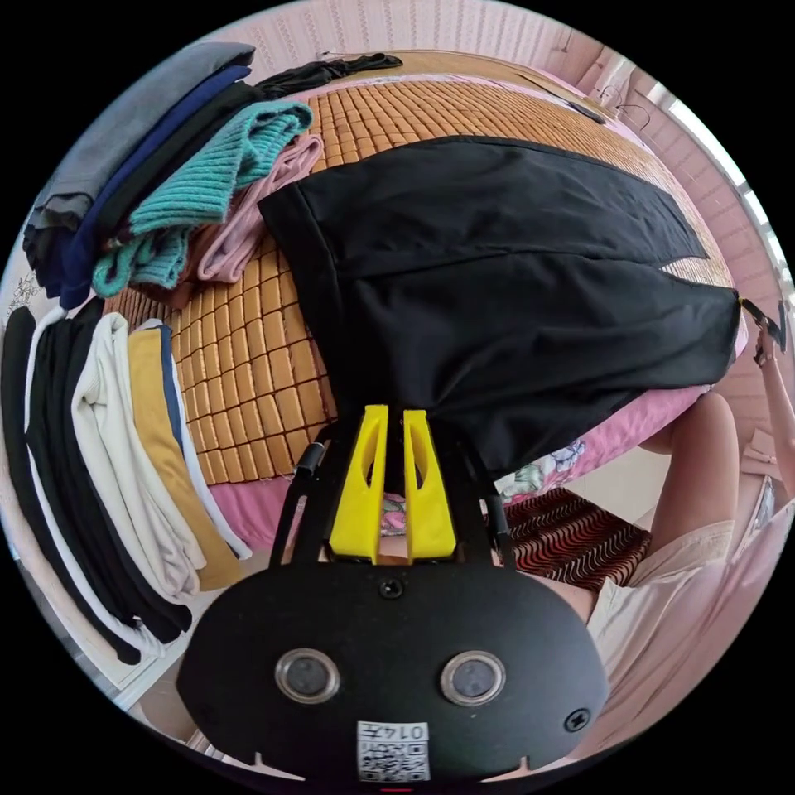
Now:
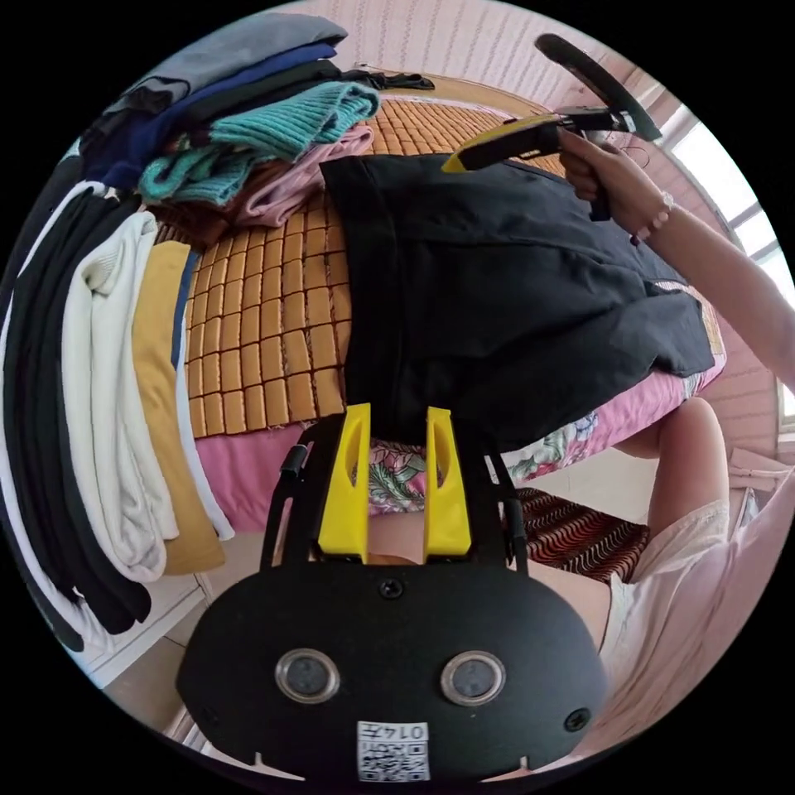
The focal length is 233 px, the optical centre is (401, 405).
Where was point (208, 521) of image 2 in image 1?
[228, 547]
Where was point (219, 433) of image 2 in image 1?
[225, 481]
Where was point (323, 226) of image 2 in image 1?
[275, 274]
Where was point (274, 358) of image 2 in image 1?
[253, 421]
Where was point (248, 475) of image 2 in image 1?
[253, 513]
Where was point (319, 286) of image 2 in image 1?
[279, 347]
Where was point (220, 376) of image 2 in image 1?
[216, 435]
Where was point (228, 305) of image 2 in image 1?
[209, 370]
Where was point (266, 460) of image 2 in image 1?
[264, 501]
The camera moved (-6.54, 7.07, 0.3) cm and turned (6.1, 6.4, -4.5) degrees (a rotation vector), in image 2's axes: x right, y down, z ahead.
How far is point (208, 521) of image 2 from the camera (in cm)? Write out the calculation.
Same point in image 1: (228, 547)
Lens distortion: too large to triangulate
Depth by eye ≈ 16.2 cm
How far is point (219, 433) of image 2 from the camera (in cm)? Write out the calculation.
Same point in image 1: (225, 481)
Lens distortion: too large to triangulate
Depth by eye ≈ 19.3 cm
